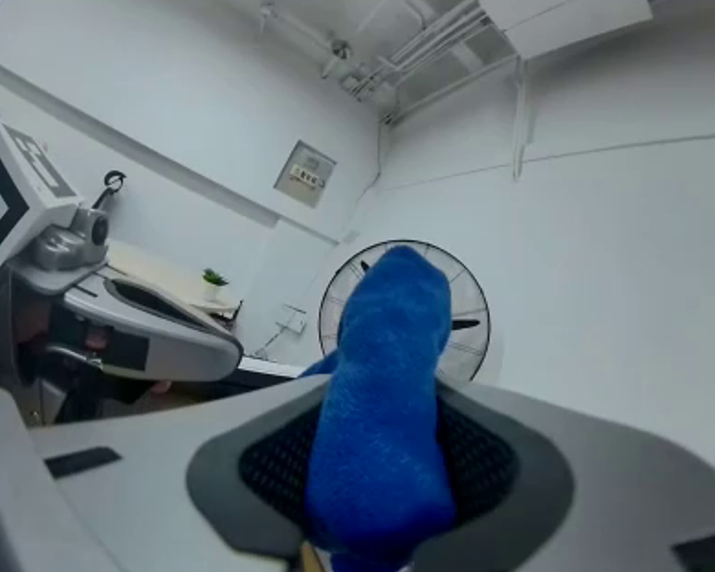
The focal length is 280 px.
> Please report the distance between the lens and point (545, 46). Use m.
1.04
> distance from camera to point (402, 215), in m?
2.13
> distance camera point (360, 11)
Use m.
1.62
